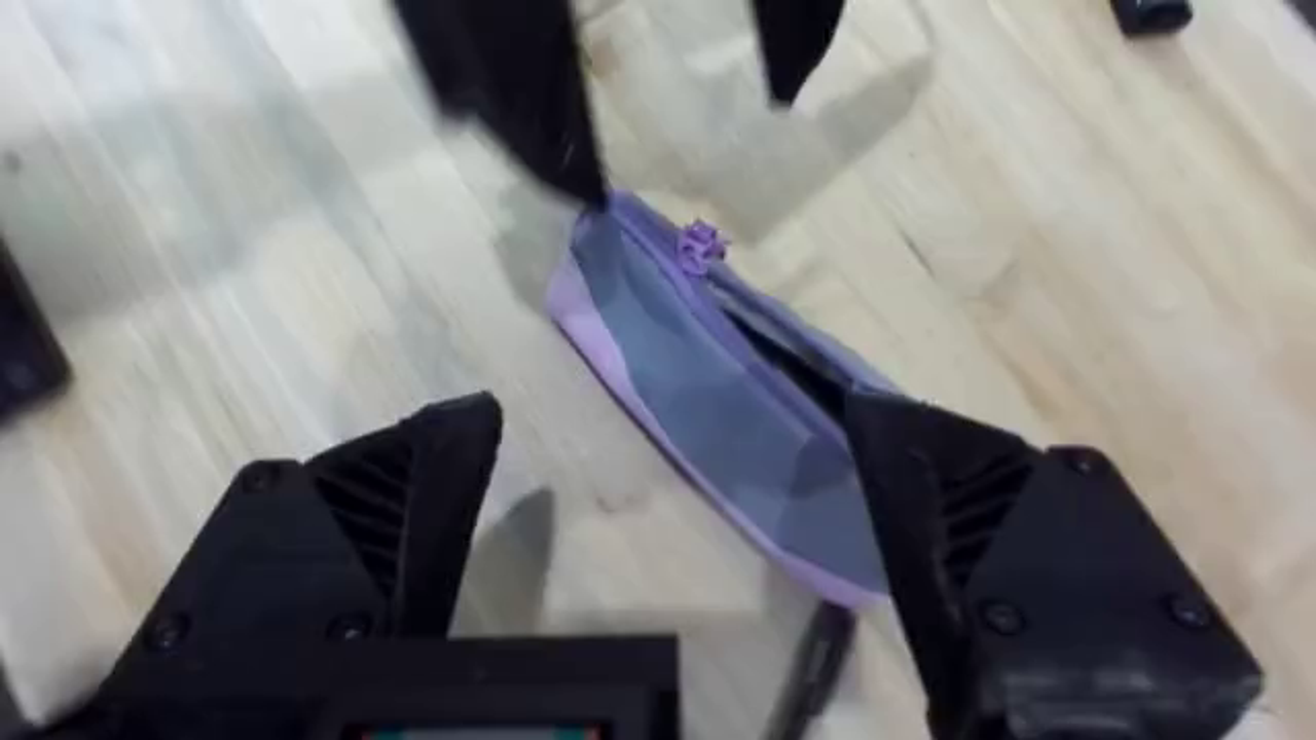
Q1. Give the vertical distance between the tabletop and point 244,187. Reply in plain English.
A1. Point 244,187 is 0.0 centimetres above the tabletop.

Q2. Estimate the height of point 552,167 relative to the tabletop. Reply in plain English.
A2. Point 552,167 is 13.7 centimetres above the tabletop.

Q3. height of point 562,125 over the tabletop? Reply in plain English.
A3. Point 562,125 is 14.6 centimetres above the tabletop.

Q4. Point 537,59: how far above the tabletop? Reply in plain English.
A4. Point 537,59 is 16.4 centimetres above the tabletop.

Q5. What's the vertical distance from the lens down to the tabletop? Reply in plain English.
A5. The camera is 35.9 centimetres above the tabletop.

